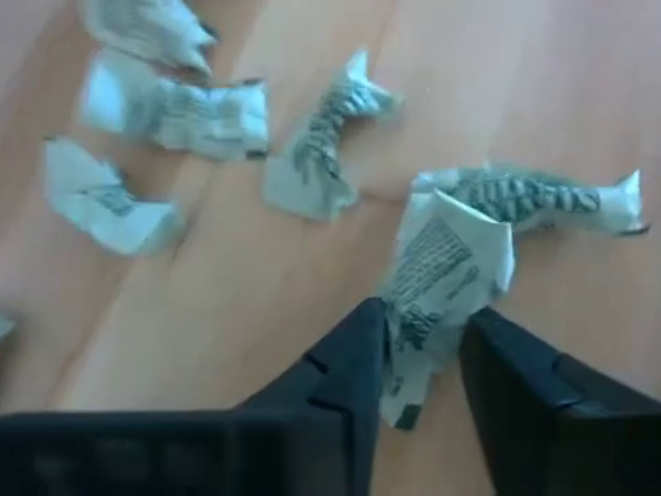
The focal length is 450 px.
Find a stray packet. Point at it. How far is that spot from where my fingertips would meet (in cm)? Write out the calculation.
Where the fingertips would meet: pixel (431, 323), depth ≈ 10.9 cm
Stray packet: pixel (134, 226), depth ≈ 11.5 cm
Forward = object depth - fingertip depth = 11.5 - 10.9 = 0.6 cm
Right of the fingertips ≈ -7.6 cm
Down from the fingertips ≈ -2.4 cm
Distance = √(forward² + right² + down²) = √(0.6² + (-7.6)² + (-2.4)²) = 8.0 cm
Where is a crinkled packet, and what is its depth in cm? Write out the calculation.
Position in the image: (207, 121)
Edges: (84, 89), (266, 125)
Size in pixels = √((266 - 84)² + (125 - 89)²) = 186 px
Physical size ≈ 5.1 cm
Distance = focal length × physical size / size in pixels = 450 × 5.1 / 186 = 12.3 cm
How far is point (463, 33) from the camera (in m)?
0.140
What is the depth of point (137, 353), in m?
0.116
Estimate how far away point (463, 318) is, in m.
0.097
